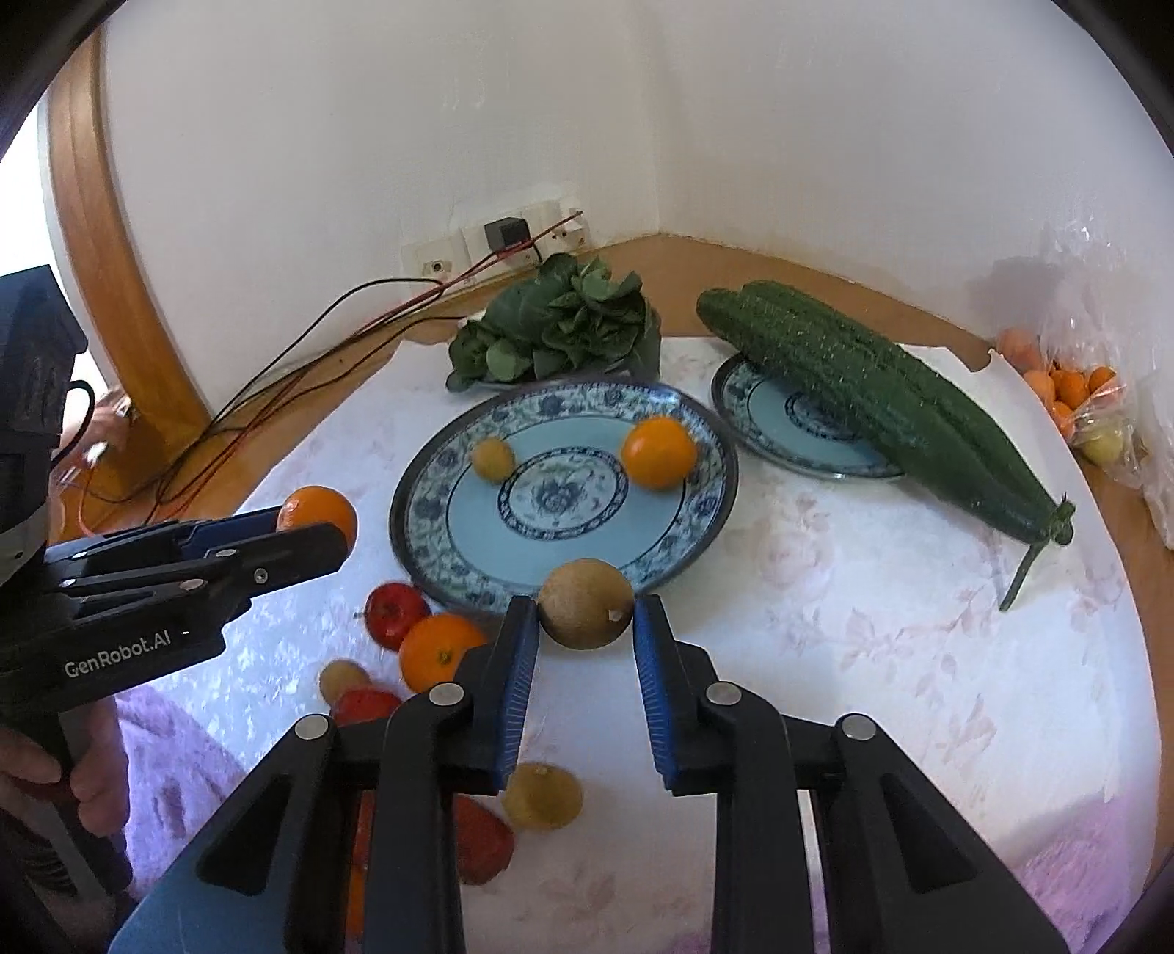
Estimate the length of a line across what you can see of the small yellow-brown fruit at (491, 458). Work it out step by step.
True size: about 2.6 cm
Edge pixels: (476, 442), (509, 476)
Size in the image = sqrt((509 - 476)^2 + (476 - 442)^2) = 47 px
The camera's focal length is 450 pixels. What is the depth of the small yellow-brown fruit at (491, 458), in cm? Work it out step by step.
Depth = focal length * true size / size in the image = 450 * 2.6 / 47 = 24.9 cm
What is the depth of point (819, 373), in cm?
20.8
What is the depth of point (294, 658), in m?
0.18
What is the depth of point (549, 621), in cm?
12.0
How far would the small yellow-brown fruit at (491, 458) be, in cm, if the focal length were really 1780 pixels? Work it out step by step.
Depth = focal length * true size / size in the image = 1780 * 2.6 / 47 = 98.5 cm
